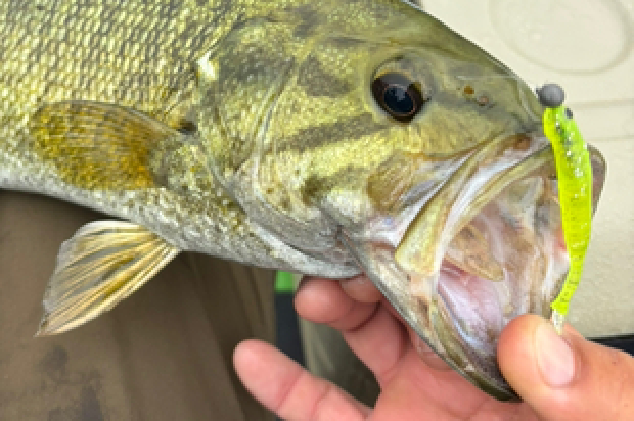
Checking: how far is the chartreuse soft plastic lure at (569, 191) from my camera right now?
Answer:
27.7 cm
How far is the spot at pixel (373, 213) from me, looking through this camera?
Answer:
30.9 cm
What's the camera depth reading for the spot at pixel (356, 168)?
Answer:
31.5 cm
